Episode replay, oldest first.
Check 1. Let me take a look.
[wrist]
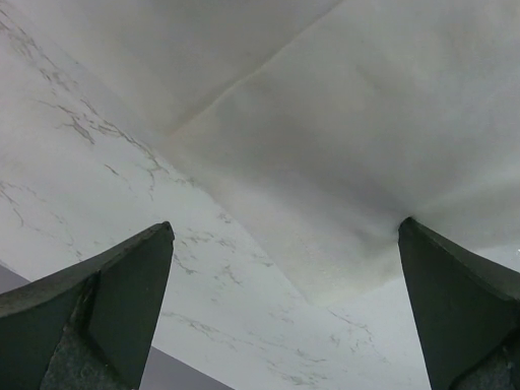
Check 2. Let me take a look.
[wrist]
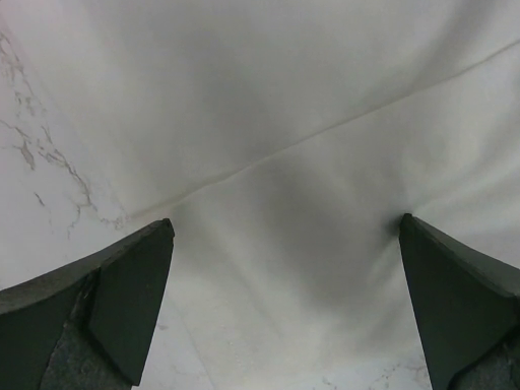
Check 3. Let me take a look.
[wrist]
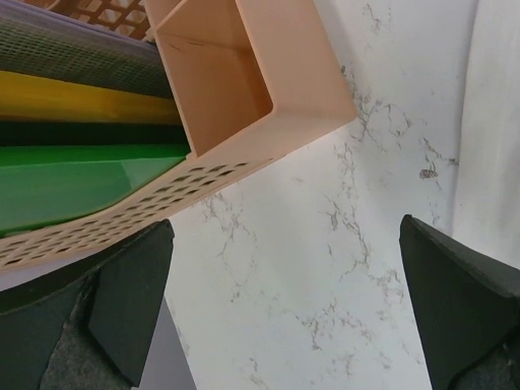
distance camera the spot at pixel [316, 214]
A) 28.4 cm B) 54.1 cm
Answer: A
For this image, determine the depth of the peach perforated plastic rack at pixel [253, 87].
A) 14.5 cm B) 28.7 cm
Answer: B
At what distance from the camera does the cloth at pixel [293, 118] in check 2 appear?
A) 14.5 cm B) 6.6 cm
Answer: A
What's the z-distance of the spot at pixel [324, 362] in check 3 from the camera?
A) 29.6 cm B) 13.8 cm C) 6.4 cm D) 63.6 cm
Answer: A
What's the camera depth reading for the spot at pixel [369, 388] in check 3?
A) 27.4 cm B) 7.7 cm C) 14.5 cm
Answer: A
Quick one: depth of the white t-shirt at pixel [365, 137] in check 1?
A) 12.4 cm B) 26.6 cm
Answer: A
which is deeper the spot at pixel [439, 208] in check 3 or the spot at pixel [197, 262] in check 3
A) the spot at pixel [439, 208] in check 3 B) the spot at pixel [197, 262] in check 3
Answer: B
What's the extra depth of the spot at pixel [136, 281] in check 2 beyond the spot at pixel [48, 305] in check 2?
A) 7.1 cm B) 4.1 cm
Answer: B
